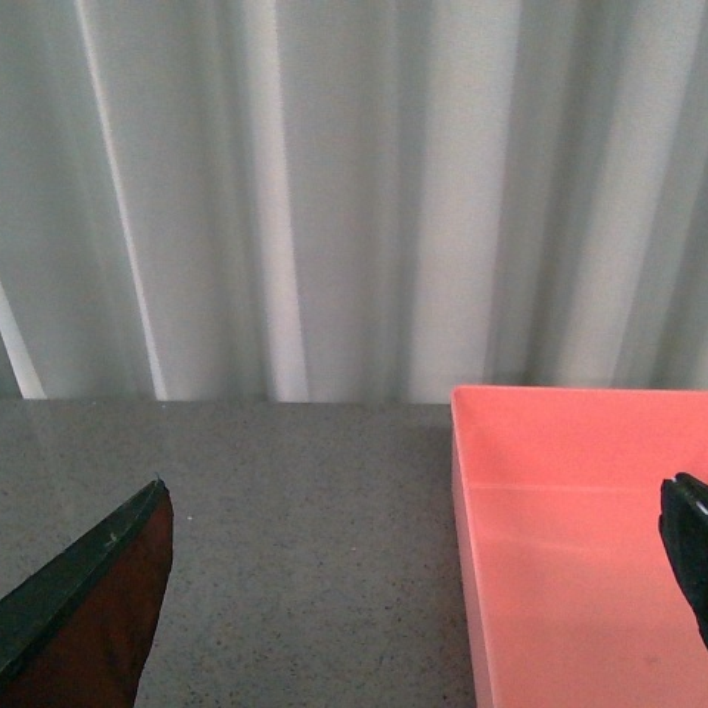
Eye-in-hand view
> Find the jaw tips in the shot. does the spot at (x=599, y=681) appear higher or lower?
lower
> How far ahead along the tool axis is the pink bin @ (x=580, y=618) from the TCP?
194 millimetres
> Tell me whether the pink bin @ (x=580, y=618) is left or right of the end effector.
right
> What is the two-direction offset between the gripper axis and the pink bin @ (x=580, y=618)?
right by 152 millimetres, down by 299 millimetres
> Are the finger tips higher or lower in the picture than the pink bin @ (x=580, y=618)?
higher
